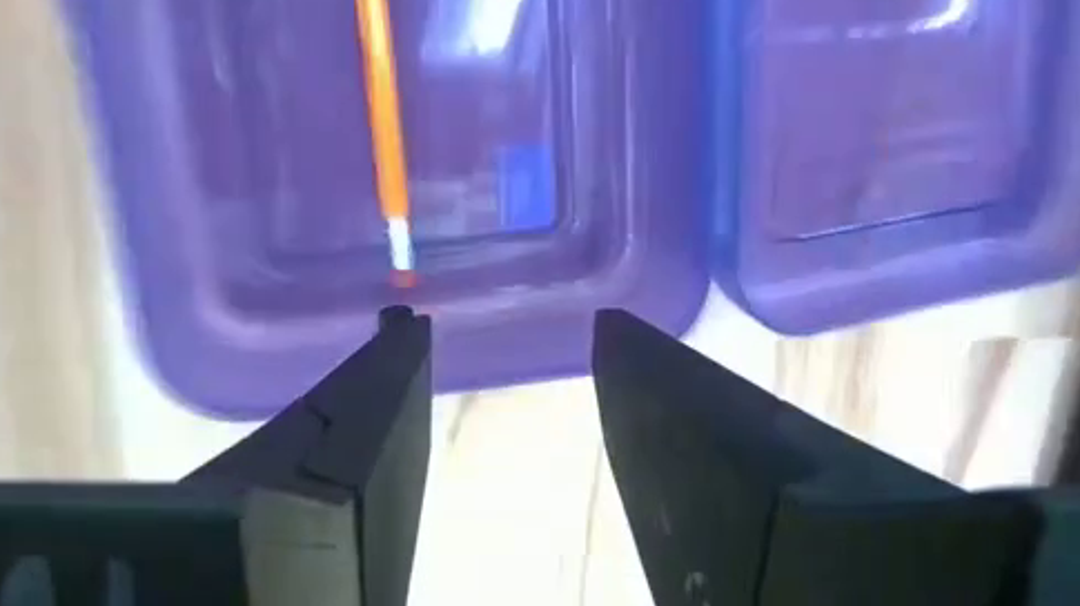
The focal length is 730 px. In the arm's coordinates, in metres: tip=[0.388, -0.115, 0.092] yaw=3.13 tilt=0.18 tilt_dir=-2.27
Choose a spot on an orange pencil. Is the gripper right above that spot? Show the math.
Orange pencil: at (381, 119)
Where the gripper would land: (444, 200)
Offset right in the picture ≈ -0.017 m
Offset up in the picture ≈ 0.024 m
Picture right, in the arm's axes = (cos(yaw), sin(yaw)) = (cos(3.13), sin(3.13)) = (-1.000, 0.012)
Picture up, in the arm's axes = (-sin(yaw), cos(yaw)) = (-0.012, -1.000)
Move = offset right × picture right + offset up × picture up = -0.017 × (-1.000, 0.012) + 0.024 × (-0.012, -1.000) = (0.017, -0.024) m
Target = tip + move = (0.388, -0.115) + (0.017, -0.024) = (0.405, -0.139) m
Distance to move = √(0.017² + (-0.024)²) = 0.029 m
Lined up (within 0.02 m)? 0.029 ≥ 0.02, so no
